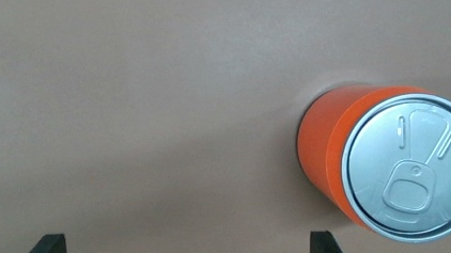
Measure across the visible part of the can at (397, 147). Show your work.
True span ≈ 16.5 cm
Opposite edges: (363, 225), (423, 89)
Span in pixels = √((423 − 363)² + (225 − 89)²) = 149 px
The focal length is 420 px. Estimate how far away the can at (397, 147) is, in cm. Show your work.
Depth = focal length × true span / span in pixels = 420 × 16.5 / 149 = 46.5 cm
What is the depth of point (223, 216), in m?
0.659
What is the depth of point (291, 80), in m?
0.653
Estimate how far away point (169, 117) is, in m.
0.656
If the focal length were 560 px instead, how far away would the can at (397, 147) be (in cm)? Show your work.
Depth = focal length × true span / span in pixels = 560 × 16.5 / 149 = 62.0 cm
